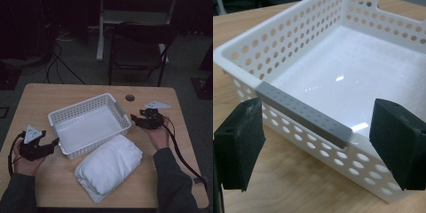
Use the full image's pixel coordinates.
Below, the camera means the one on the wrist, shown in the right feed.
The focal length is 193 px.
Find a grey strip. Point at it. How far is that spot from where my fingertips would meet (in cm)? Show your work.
Where the fingertips would meet: at (317, 117), depth ≈ 11.2 cm
Grey strip: at (303, 116), depth ≈ 13.4 cm
Forward = object depth - fingertip depth = 13.4 - 11.2 = 2.2 cm
Right of the fingertips ≈ -0.8 cm
Down from the fingertips ≈ 0.1 cm
Total distance = √(forward² + right² + down²) = √(2.2² + (-0.8)² + 0.1²) = 2.3 cm
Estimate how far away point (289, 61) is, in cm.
28.2
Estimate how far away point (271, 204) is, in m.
0.17
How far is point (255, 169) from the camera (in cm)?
19.0
